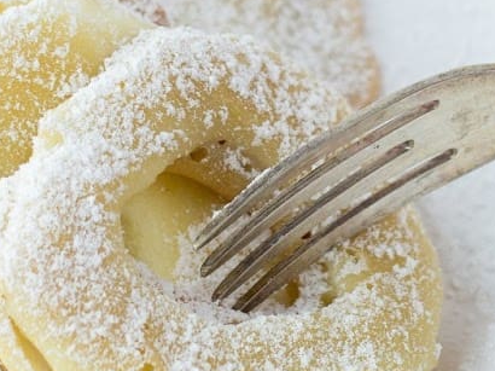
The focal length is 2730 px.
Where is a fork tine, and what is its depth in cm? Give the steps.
Pixel: (298, 177)
Edge pixels: (197, 248), (436, 97)
Size in the image = sqrt((436 - 197)**2 + (248 - 97)**2) = 283 px
True size ~ 4.4 cm
Distance from the camera = focal length * true size / size in the image = 2730 * 4.4 / 283 = 42.4 cm
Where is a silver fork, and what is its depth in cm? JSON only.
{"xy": [434, 151], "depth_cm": 42.9}
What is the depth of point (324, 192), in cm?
42.1
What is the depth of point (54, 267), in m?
0.404
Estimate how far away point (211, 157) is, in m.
0.436
